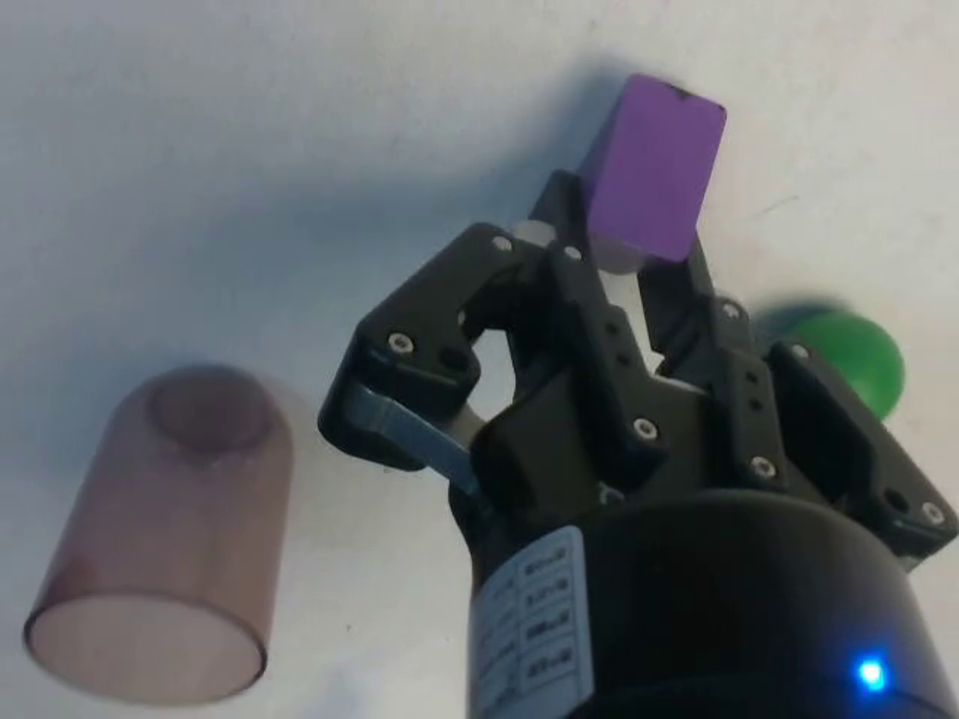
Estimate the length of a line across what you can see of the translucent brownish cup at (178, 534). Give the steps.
Physical size ~ 6.3 cm
Edge pixels: (69, 519), (280, 549)
Apparent size = sqrt((280 - 69)**2 + (549 - 519)**2) = 213 px
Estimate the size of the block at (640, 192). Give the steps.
Physical size ~ 4.9 cm
Edge pixels: (621, 264), (669, 83)
Apparent size = sqrt((669 - 621)**2 + (264 - 83)**2) = 187 px
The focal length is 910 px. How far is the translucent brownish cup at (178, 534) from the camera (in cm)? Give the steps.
Depth = focal length * physical size / apparent size = 910 * 6.3 / 213 = 26.9 cm
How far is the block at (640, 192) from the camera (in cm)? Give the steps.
Depth = focal length * physical size / apparent size = 910 * 4.9 / 187 = 23.8 cm
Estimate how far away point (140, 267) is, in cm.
29.0
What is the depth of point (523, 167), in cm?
26.7
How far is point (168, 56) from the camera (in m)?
0.242
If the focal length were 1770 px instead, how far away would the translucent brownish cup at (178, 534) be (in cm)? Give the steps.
Depth = focal length * physical size / apparent size = 1770 * 6.3 / 213 = 52.4 cm
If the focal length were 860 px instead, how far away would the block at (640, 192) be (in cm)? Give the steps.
Depth = focal length * physical size / apparent size = 860 * 4.9 / 187 = 22.5 cm
